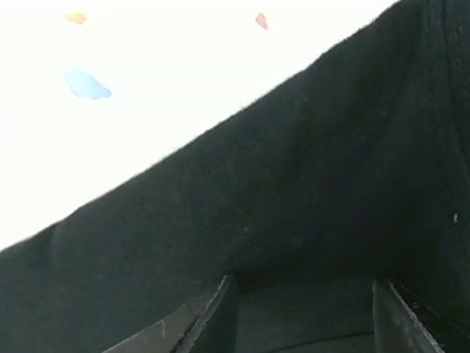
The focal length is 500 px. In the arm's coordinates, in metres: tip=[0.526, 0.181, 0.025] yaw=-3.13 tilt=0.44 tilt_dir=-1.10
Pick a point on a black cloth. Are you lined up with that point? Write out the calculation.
Black cloth: pixel (433, 159)
Spot straight below the gripper: (304, 285)
Error right in the picture ≈ 0.033 m
Error up in the picture ≈ 0.044 m
Picture right, in the arm's axes = (cos(yaw), sin(yaw)) = (cos(-3.13), sin(-3.13)) = (-1.000, -0.012)
Picture up, in the arm's axes = (-sin(yaw), cos(yaw)) = (0.012, -1.000)
Move = error right * picture right + error up * picture up = 0.033 * (-1.000, -0.012) + 0.044 * (0.012, -1.000) = (-0.032, -0.044) m
New position = tip + move = (0.526, 0.181) + (-0.032, -0.044) = (0.494, 0.137) m
Distance to move = sqrt((-0.032)^2 + (-0.044)^2) = 0.054 m
Lined up (within 0.02 m)? 0.054 >= 0.02, so no
